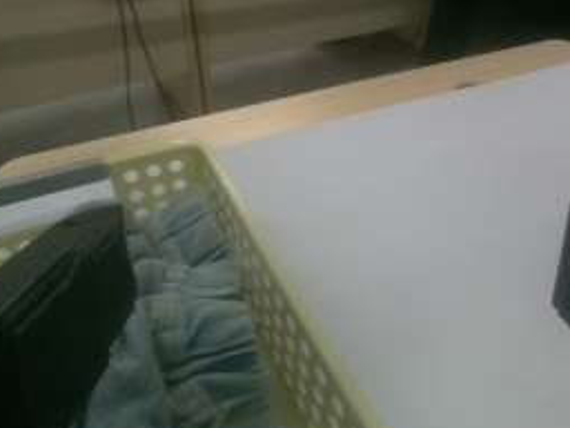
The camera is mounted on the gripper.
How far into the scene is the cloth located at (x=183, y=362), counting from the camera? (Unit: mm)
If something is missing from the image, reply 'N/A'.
215
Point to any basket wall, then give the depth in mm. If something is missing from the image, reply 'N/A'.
(x=270, y=261), 244 mm
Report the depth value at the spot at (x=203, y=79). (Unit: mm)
1614
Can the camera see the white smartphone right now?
No
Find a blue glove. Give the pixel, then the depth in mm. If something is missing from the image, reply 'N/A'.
N/A
